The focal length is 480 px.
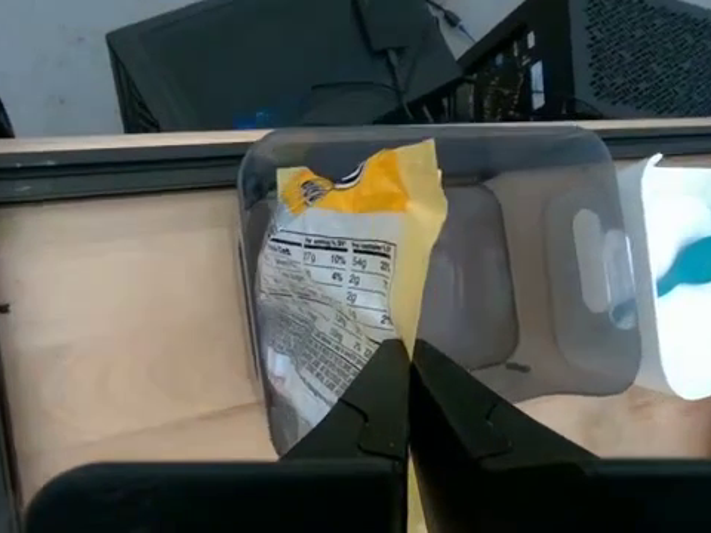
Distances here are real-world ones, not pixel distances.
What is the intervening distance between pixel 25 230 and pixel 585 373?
0.301 metres

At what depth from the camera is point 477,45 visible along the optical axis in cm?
101.5

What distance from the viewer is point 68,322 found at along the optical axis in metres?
0.227

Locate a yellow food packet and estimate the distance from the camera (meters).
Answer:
[344,267], 0.119 meters

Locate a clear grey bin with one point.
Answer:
(514, 282)

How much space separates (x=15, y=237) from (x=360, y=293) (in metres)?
0.193

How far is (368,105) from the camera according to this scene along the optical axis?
2.335ft

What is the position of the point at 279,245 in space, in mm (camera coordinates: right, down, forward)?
(-22, -6, 137)

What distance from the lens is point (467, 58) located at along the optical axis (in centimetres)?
104.9

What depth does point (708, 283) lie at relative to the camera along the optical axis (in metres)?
0.390

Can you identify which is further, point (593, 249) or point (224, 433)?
point (593, 249)

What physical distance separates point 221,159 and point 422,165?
164mm

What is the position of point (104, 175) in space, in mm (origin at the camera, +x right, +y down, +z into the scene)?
(-120, -43, 228)

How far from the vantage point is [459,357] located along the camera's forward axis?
0.984 feet

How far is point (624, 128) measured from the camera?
0.357 meters

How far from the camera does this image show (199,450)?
9.55 inches

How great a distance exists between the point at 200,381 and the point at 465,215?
19.0cm

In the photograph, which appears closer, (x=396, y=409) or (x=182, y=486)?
(x=182, y=486)

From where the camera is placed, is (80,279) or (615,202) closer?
(80,279)
